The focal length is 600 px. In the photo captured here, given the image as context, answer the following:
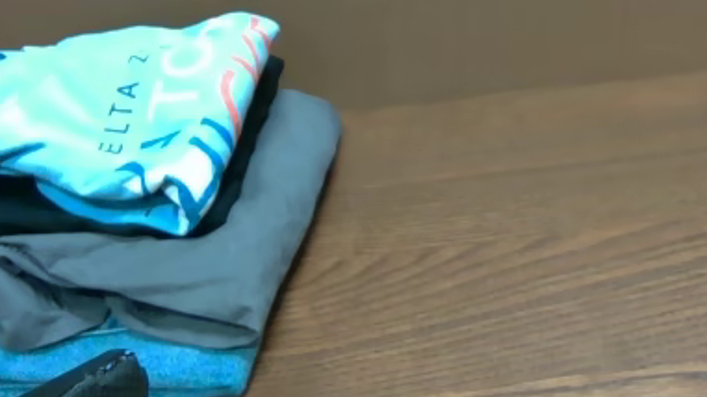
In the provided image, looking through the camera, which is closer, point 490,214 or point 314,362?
point 314,362

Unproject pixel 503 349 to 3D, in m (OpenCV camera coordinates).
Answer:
(0.081, 0.081, 0.319)

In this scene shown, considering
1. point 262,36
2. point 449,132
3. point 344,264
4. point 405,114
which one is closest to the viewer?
point 344,264

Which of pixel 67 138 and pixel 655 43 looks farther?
pixel 655 43

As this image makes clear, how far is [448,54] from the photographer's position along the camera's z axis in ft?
1.918

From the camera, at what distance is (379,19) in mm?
569

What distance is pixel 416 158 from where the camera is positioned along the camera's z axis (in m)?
0.515

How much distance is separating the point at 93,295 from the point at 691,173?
406mm

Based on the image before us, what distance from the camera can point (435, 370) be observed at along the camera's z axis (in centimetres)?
31.6

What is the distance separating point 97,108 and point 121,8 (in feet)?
0.709

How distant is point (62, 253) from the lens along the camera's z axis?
343 mm

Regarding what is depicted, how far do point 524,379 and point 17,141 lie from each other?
0.299 metres

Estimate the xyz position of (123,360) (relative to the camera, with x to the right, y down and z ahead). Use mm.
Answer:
(-34, 24, 97)

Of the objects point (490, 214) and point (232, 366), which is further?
point (490, 214)

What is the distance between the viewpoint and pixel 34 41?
598mm

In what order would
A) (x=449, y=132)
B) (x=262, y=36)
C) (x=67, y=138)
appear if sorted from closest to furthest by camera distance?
(x=67, y=138), (x=262, y=36), (x=449, y=132)

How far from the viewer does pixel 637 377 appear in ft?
0.941

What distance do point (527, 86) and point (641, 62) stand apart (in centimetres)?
11.9

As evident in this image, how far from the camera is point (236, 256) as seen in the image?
340 millimetres

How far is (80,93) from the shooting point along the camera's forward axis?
1.356ft

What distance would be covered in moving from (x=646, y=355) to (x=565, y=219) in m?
0.127

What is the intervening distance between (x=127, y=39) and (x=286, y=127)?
13.1 cm

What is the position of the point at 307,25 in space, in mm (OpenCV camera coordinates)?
(-42, -165, 575)
